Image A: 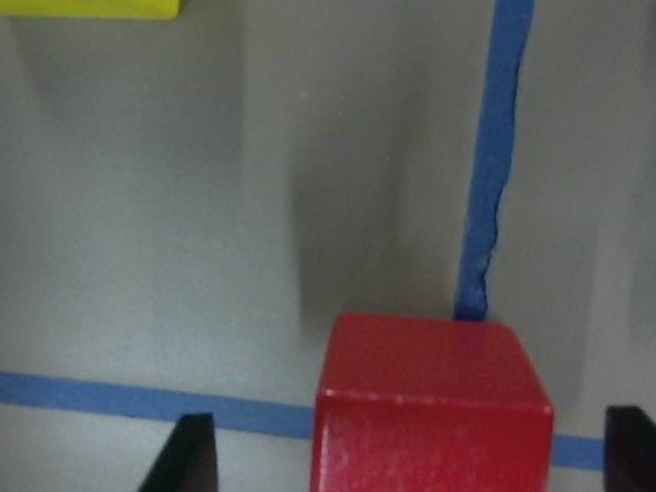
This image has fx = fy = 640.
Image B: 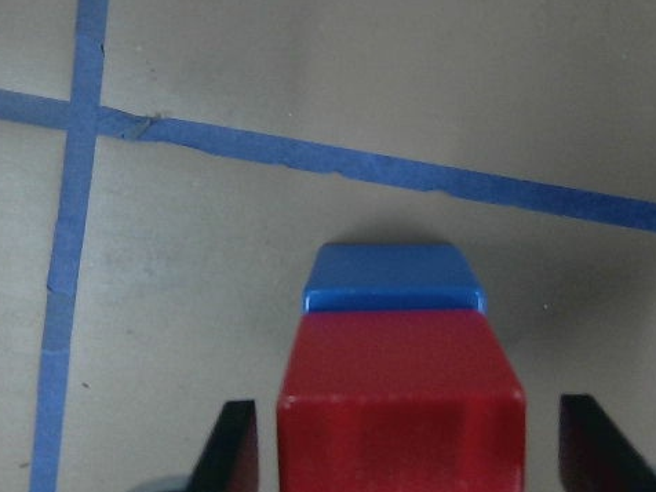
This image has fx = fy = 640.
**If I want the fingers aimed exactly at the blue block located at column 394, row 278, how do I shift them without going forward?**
Go 0.2 centimetres to the left and 3.1 centimetres up.

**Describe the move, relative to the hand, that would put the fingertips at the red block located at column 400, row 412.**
The red block located at column 400, row 412 is 0.3 centimetres to the left, 1.7 centimetres up and 3.0 centimetres back.

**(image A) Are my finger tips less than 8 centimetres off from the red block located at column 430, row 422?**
Yes.

